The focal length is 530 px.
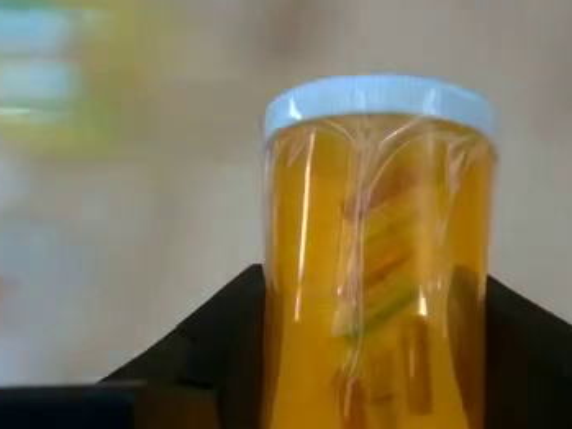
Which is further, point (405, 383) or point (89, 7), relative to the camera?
point (89, 7)

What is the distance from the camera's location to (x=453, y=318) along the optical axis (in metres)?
0.078

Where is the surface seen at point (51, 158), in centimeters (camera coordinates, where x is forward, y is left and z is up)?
(32.7, 14.0, 3.4)

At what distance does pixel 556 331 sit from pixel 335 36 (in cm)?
23.5

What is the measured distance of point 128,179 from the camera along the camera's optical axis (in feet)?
1.005

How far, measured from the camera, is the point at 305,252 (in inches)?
3.23

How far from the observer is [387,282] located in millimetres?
77

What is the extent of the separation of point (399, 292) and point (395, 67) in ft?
0.692

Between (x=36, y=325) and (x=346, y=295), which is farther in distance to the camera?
(x=36, y=325)

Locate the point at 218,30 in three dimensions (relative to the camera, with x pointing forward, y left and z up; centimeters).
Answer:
(30.6, 3.8, 10.6)

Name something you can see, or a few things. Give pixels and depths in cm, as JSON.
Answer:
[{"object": "orange pill bottle", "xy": [376, 274], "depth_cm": 7.7}]

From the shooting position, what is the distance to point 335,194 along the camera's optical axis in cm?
8.2

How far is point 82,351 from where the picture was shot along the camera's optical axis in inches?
11.59

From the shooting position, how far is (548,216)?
0.748 feet

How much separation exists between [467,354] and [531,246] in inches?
6.66

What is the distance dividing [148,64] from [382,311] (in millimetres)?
279

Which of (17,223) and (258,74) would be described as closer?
(258,74)

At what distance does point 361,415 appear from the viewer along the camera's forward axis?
7.3 cm
